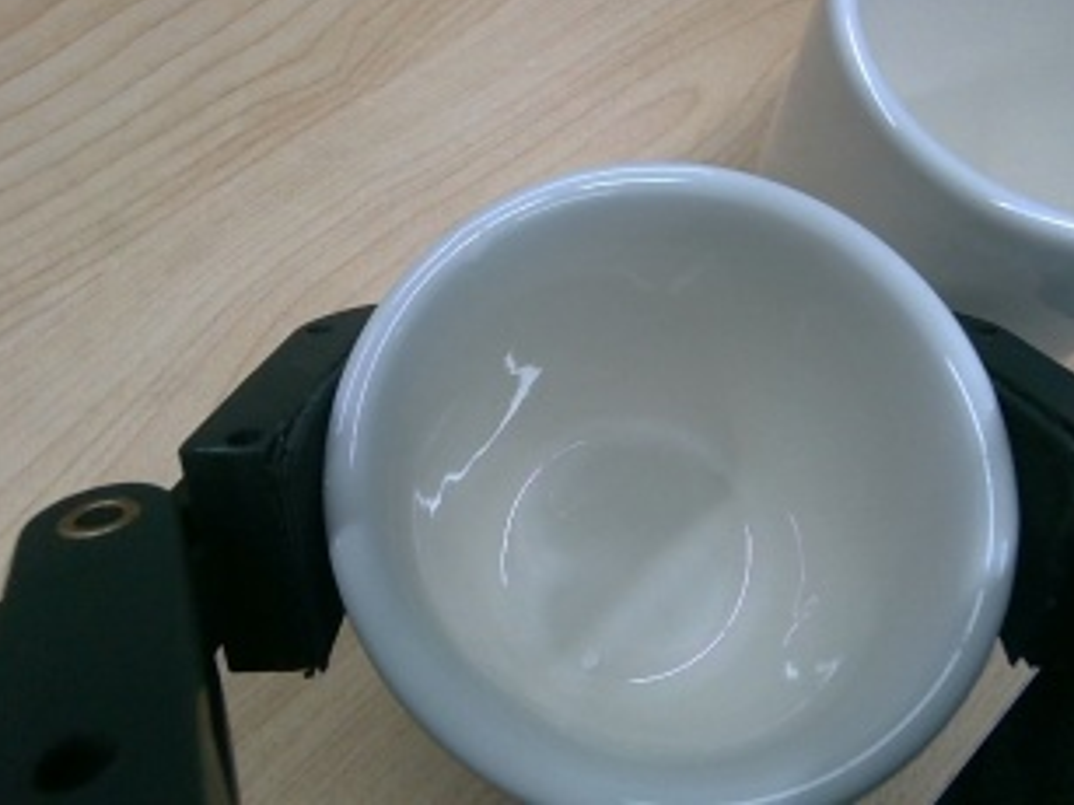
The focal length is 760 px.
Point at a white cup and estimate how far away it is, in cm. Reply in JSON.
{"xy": [673, 491], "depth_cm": 11.2}
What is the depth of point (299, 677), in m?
0.127
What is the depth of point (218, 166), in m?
0.160
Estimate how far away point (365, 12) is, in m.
0.175
